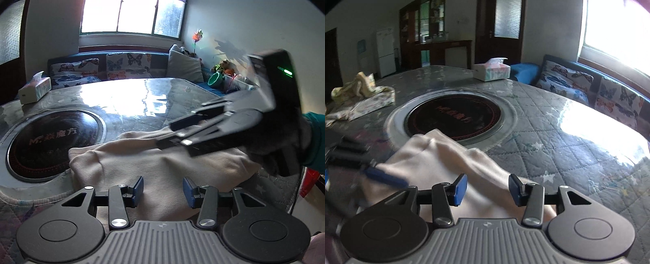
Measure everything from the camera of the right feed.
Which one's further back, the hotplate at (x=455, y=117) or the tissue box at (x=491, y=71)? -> The tissue box
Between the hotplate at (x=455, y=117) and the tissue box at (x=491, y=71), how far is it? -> 0.291 m
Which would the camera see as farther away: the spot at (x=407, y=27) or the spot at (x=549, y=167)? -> The spot at (x=407, y=27)
